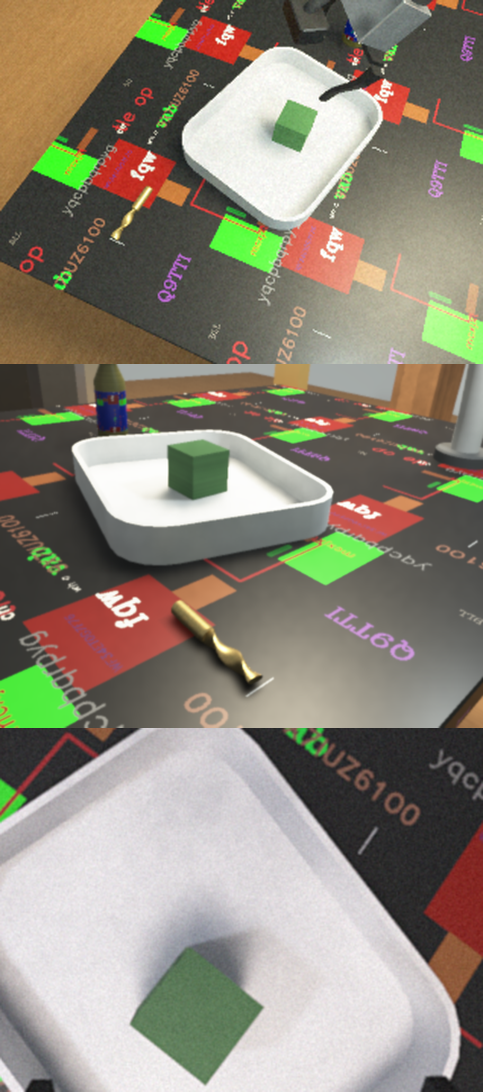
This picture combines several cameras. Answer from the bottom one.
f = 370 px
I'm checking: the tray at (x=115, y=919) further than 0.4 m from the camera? Nope.
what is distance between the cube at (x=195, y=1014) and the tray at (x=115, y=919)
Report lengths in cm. Looks like 9.4 cm.
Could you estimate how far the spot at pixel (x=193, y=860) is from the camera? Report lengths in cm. 26.4 cm.
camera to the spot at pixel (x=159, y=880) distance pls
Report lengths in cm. Estimated at 25.7 cm.
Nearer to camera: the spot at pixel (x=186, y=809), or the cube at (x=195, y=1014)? It looks like the cube at (x=195, y=1014) is nearer.
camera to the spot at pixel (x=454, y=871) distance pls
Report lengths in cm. 30.8 cm or so.
